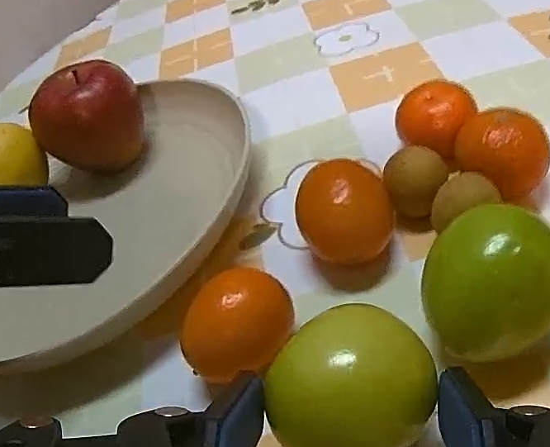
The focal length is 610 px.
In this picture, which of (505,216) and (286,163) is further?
(286,163)

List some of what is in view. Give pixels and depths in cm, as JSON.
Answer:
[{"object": "plate", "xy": [190, 174], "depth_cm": 31.0}, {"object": "small green apple", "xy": [351, 381], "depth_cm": 13.3}]

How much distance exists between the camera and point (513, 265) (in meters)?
0.162

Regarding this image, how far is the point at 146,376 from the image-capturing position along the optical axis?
23.2 cm

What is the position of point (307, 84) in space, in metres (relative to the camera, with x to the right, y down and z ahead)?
(0.018, -0.079, 0.348)

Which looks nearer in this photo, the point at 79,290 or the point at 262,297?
the point at 262,297

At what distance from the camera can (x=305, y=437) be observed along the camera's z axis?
0.446ft

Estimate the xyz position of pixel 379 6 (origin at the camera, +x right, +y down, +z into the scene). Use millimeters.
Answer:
(69, -149, 401)

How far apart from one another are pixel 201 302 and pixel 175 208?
9.4 cm

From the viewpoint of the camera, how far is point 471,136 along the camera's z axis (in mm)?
228

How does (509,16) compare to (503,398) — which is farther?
(509,16)

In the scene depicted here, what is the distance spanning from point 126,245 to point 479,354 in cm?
17.7

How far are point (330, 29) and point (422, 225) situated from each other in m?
0.200

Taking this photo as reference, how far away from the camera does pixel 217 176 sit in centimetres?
29.6

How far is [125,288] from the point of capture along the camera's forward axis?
0.266 m

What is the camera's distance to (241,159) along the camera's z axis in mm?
281

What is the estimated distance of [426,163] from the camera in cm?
23.3
